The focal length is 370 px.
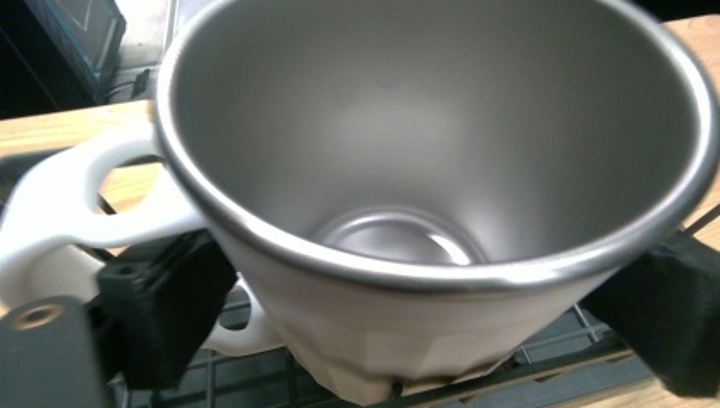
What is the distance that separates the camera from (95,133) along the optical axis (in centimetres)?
27.9

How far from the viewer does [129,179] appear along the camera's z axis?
241 millimetres

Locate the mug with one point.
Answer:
(423,194)

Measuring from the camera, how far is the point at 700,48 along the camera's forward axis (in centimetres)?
34.5

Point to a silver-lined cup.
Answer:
(423, 170)

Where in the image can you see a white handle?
[77, 204]

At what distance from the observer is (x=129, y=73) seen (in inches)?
56.14

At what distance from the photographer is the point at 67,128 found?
0.907 feet

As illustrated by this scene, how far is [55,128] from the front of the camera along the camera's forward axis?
0.275m

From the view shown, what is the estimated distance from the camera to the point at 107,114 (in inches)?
11.46

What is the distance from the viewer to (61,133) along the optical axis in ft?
0.896
